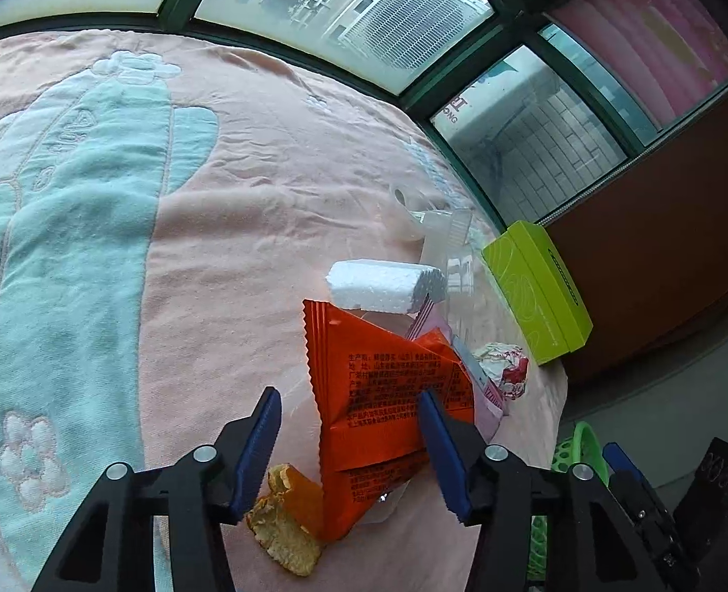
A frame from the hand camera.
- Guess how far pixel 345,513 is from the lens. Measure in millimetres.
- Looks like 93 mm.
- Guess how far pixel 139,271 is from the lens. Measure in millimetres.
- Looks like 128 mm.
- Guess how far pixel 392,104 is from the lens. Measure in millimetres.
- Looks like 665 mm.
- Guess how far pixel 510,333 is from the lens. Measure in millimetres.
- Looks like 401 mm.
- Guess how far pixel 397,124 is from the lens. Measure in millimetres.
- Looks like 577 mm.
